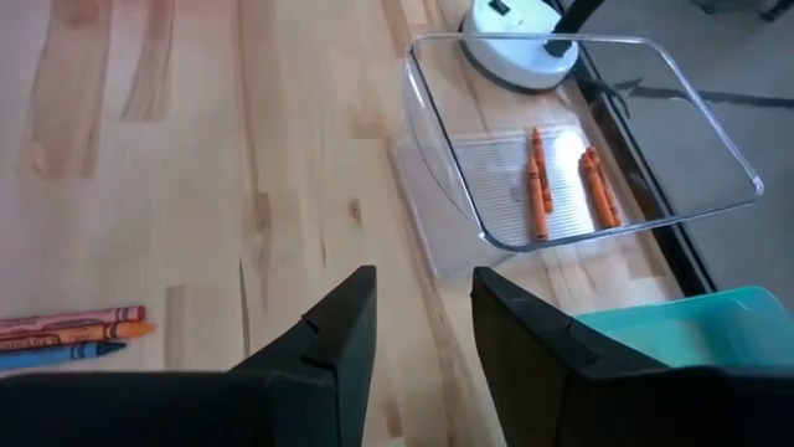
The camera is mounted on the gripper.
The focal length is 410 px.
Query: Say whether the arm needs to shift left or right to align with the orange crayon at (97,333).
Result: left
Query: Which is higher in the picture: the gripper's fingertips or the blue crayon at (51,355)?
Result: the gripper's fingertips
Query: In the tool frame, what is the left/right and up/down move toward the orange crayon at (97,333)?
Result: left 0.174 m, then down 0.080 m
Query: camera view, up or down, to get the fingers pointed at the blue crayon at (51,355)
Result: down
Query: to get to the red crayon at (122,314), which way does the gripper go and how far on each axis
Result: left 0.165 m, then down 0.075 m, then forward 0.099 m
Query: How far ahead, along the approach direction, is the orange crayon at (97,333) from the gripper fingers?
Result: 0.089 m
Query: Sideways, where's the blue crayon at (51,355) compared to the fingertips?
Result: left 0.191 m
